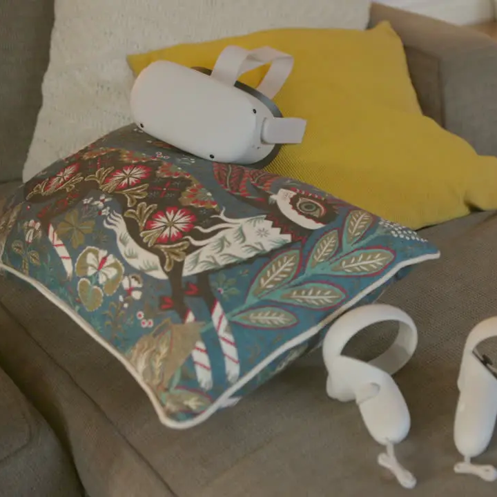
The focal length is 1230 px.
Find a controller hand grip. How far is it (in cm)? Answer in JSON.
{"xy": [475, 419], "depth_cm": 118.1}
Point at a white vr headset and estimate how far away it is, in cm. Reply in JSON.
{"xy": [218, 107], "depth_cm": 141.1}
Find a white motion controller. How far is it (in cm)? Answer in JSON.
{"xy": [373, 378], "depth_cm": 122.0}
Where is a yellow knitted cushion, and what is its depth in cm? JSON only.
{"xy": [365, 125], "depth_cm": 155.2}
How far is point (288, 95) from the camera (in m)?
1.556
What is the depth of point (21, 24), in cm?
170.3
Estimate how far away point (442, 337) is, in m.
1.340
